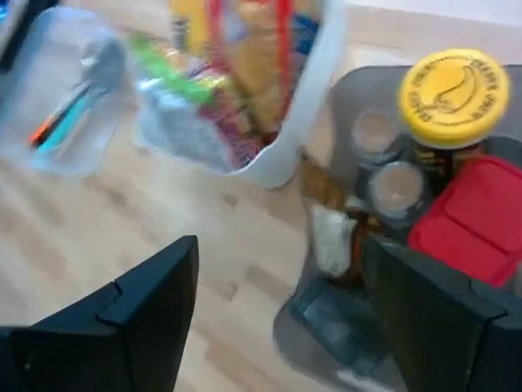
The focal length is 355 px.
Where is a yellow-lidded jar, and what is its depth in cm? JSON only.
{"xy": [455, 97], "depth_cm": 17.1}
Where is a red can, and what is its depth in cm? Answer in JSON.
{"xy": [485, 218], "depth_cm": 17.8}
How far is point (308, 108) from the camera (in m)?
0.31
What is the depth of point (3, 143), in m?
0.60
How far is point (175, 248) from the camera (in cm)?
9.4
